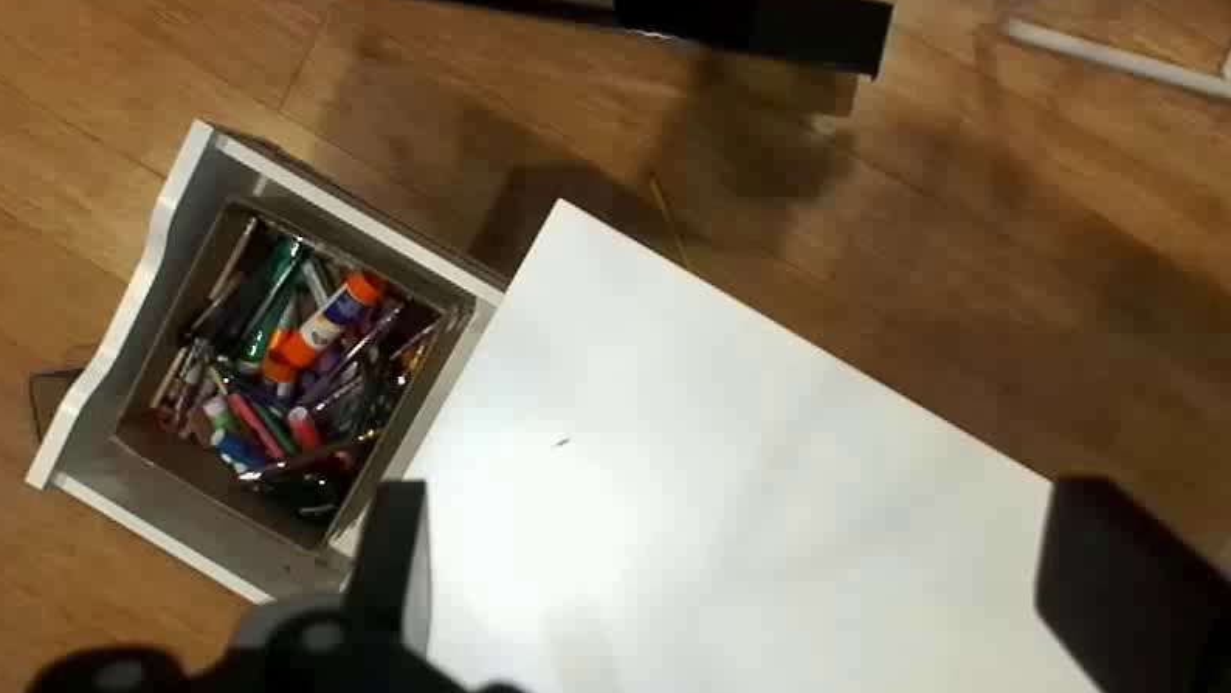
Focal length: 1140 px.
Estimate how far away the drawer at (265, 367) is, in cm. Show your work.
True size ≈ 32.3 cm
Edge pixels: (169, 552), (353, 200)
Size in pixels = √((353 − 169)² + (552 − 200)²) = 397 px
Distance = focal length × true size / size in pixels = 1140 × 32.3 / 397 = 92.8 cm
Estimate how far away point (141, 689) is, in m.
0.107
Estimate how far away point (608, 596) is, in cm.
59.4
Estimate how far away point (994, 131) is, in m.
1.231
